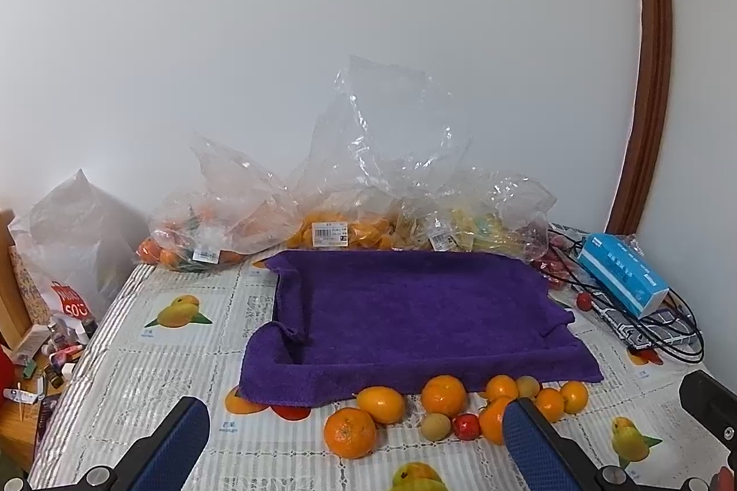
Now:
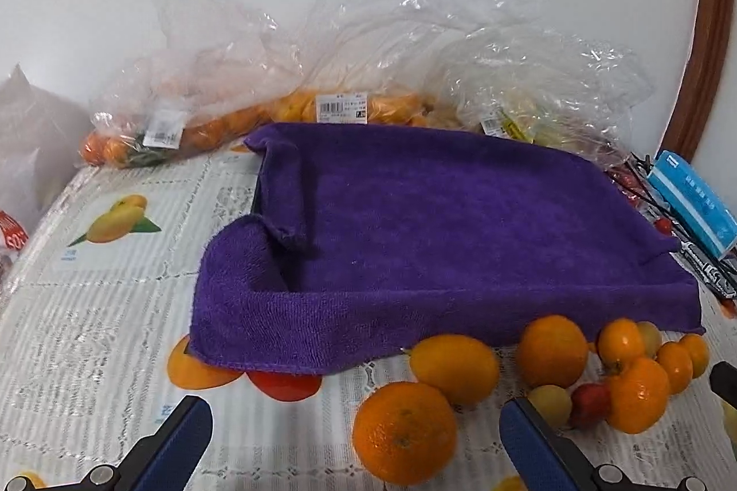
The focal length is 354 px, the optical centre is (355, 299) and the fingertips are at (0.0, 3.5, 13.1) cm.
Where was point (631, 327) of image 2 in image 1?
[508, 380]
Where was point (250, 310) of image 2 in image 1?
[273, 373]
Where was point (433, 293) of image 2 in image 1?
[375, 364]
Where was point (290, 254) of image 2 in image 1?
[294, 344]
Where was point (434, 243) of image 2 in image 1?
[382, 335]
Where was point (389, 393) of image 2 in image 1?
[340, 412]
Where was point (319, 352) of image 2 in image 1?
[309, 394]
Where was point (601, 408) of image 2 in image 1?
[472, 429]
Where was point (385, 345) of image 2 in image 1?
[344, 392]
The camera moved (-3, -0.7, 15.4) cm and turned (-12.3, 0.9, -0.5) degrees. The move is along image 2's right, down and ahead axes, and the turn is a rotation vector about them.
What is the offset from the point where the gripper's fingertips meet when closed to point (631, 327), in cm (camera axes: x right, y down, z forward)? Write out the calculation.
In image 1: (508, 380)
Lens distortion: too large to triangulate
Depth by eye ≈ 16.6 cm
Right of the camera ≈ 16.8 cm
Down from the camera ≈ 1.7 cm
Offset = (right, down, depth) - fingertips = (16.8, 1.7, 16.6) - (0.0, 3.5, 13.1) = (16.8, -1.8, 3.5) cm
Between the fingers? no
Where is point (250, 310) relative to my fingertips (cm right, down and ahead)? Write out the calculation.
In image 1: (273, 373)
Lens distortion: too large to triangulate
Depth by eye ≈ 14.7 cm
Right of the camera ≈ -4.5 cm
Down from the camera ≈ 0.4 cm
Offset = (right, down, depth) - fingertips = (-4.5, 0.4, 14.7) - (0.0, 3.5, 13.1) = (-4.5, -3.1, 1.6) cm
Between the fingers? no
